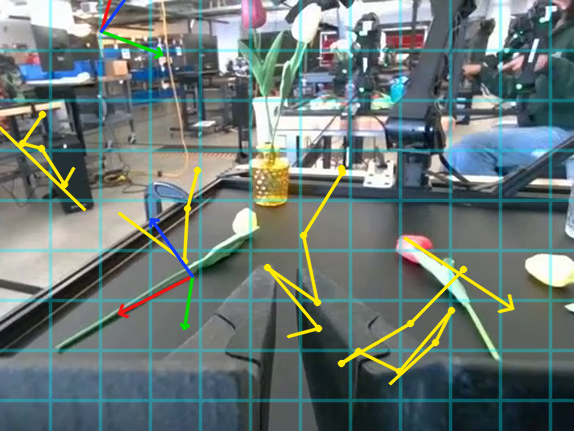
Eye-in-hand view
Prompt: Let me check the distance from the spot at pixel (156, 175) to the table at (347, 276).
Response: It's about 13.0 ft.

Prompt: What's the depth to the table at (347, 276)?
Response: 1.5 ft, roughly.

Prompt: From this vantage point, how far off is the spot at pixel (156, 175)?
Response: That's 13.4 ft.

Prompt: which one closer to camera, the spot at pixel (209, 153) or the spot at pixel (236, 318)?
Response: The spot at pixel (236, 318) is nearer.

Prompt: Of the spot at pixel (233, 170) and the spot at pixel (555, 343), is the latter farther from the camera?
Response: No

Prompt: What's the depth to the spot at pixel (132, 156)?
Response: Roughly 16.3 ft from the viewpoint.

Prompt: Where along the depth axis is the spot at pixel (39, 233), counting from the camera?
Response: Close to 8.9 ft.

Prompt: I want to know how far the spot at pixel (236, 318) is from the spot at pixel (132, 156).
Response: Approximately 17.6 ft.

